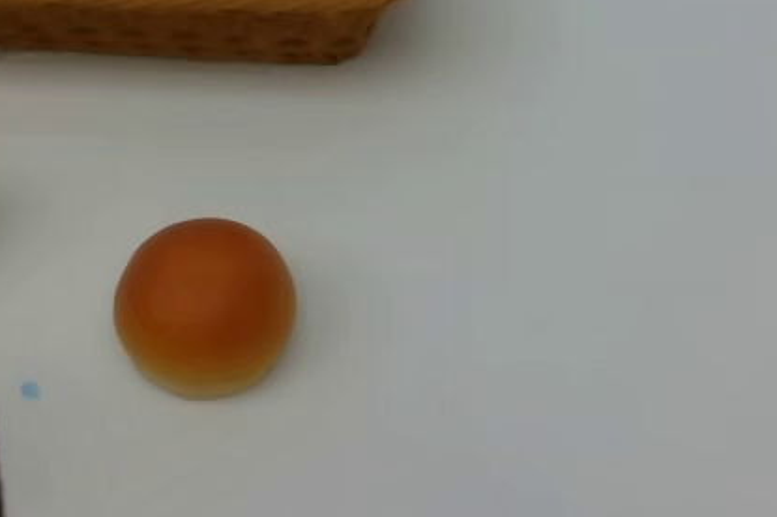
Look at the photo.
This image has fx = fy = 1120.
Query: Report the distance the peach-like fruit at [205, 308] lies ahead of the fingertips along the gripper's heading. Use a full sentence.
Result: Counting only the direction the gripper points, the peach-like fruit at [205, 308] is ahead of the jaw tips by 9.5 in.
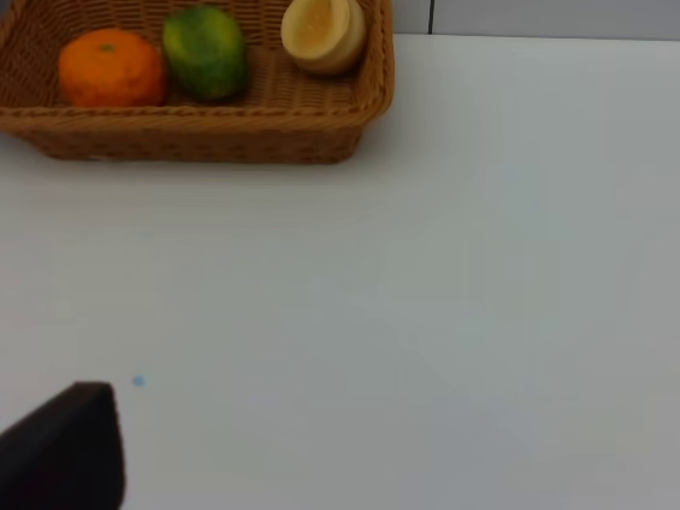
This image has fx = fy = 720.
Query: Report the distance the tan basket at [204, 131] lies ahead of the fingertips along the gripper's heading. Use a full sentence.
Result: Counting only the direction the gripper points, the tan basket at [204, 131] is ahead of the jaw tips by 14.3 in.
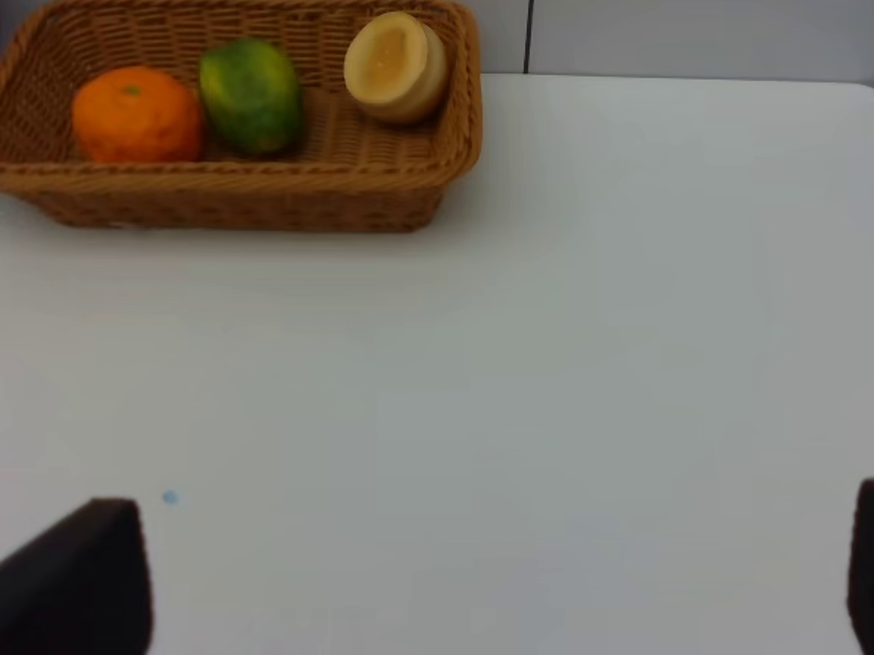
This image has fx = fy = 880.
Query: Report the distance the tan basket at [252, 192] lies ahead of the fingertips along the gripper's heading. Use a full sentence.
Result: Counting only the direction the gripper points, the tan basket at [252, 192] is ahead of the jaw tips by 14.3 in.
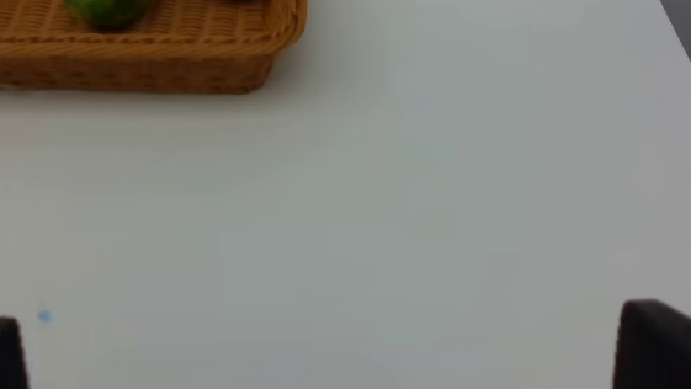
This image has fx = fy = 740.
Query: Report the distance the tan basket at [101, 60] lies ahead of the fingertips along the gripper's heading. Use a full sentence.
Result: Counting only the direction the gripper points, the tan basket at [101, 60] is ahead of the jaw tips by 14.9 in.
